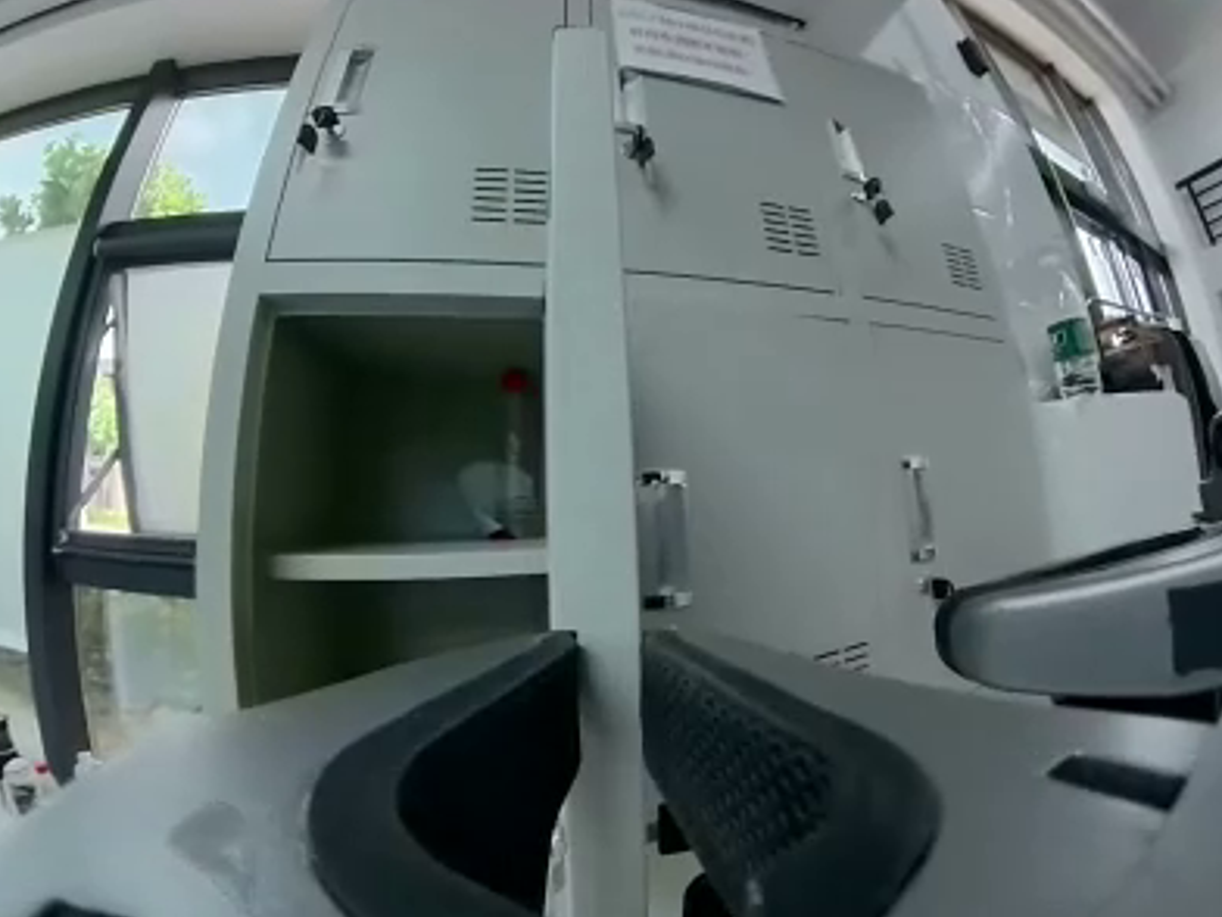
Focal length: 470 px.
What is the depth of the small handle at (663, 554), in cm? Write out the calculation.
Physical size ≈ 10.8 cm
Opposite edges: (660, 468), (666, 605)
Size in pixels = √((666 - 660)² + (605 - 468)²) = 137 px
Distance = focal length × physical size / size in pixels = 470 × 10.8 / 137 = 37.1 cm
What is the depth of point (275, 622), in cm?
34.2
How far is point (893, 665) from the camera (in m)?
0.378
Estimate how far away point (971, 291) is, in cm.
52.4
